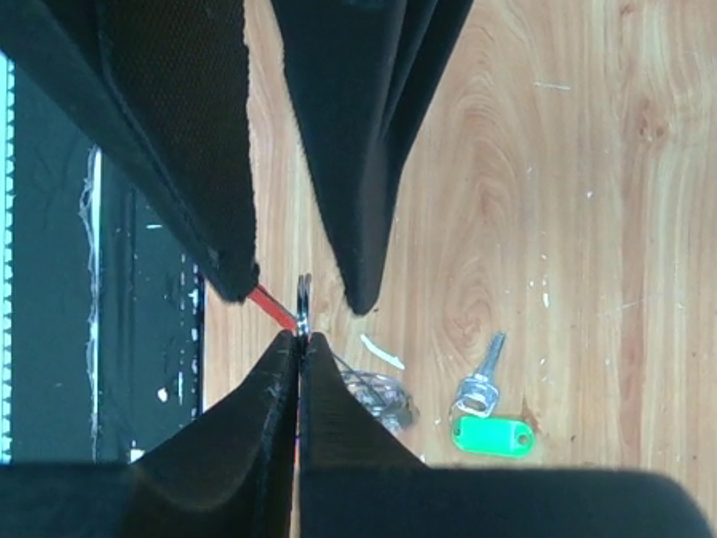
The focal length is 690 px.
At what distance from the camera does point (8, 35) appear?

8.6 centimeters

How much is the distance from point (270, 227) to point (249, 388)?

32.5 centimeters

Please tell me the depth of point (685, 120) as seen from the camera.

43.0 centimeters

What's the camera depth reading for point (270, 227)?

42.5 centimeters

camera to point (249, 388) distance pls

10.5 centimeters

